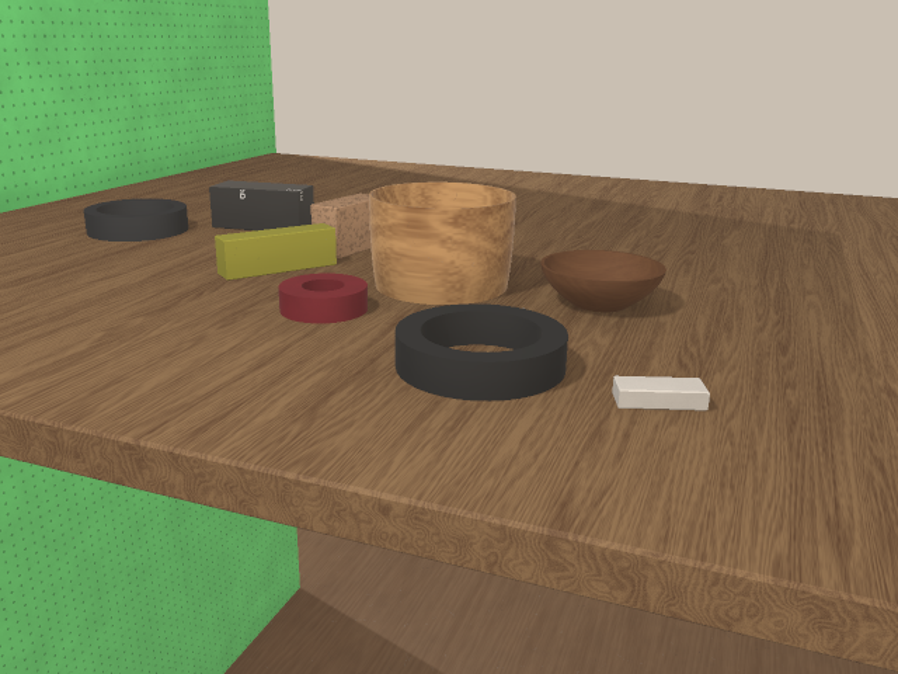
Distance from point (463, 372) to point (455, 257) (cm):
17.5
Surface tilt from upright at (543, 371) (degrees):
0
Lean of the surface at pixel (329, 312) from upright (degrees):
0
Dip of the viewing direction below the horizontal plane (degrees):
20
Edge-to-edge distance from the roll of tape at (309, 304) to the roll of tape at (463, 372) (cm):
7.2
